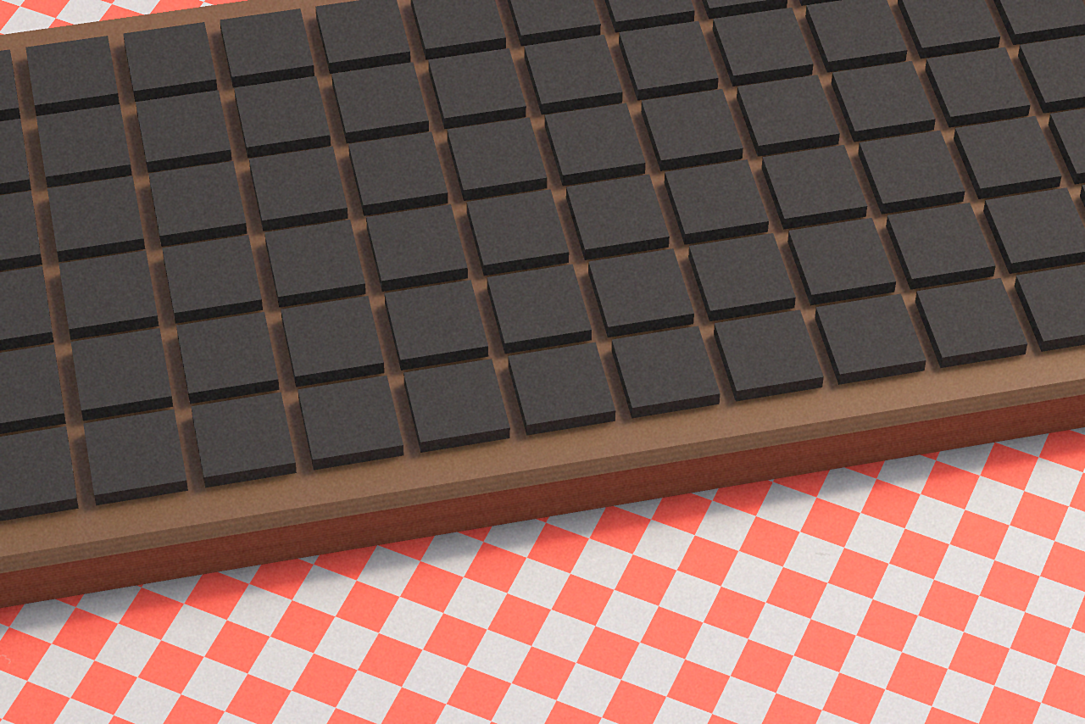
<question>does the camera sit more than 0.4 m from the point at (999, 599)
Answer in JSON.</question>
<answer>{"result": true}</answer>
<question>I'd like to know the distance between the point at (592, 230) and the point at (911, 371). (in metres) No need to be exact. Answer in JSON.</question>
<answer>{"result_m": 0.07}</answer>
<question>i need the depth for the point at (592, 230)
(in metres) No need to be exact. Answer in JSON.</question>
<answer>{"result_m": 0.57}</answer>
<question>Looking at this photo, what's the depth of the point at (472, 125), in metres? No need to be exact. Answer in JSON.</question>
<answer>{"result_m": 0.59}</answer>
